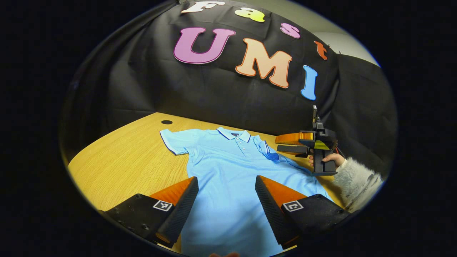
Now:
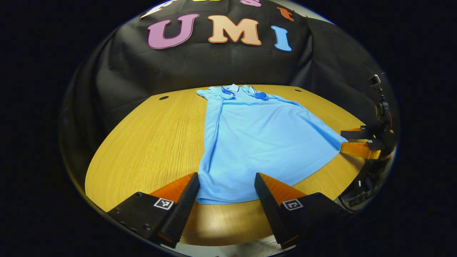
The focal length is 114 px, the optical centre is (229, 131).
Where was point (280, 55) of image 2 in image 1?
[302, 104]
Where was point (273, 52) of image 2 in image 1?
[296, 100]
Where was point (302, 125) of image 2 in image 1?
hidden
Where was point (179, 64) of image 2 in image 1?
[195, 88]
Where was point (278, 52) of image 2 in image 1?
[302, 100]
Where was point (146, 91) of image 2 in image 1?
[153, 105]
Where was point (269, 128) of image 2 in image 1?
hidden
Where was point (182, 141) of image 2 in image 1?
hidden
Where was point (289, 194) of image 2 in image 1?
on the gripper
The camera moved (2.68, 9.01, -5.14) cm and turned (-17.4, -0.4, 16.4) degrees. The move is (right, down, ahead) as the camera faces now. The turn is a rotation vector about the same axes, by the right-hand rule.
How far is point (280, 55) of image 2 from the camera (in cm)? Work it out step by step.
Same point in image 1: (302, 104)
Lens distortion: too large to triangulate
Depth ≈ 55.6 cm
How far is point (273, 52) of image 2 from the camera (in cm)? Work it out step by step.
Same point in image 1: (296, 100)
Lens distortion: too large to triangulate
Depth ≈ 54.0 cm
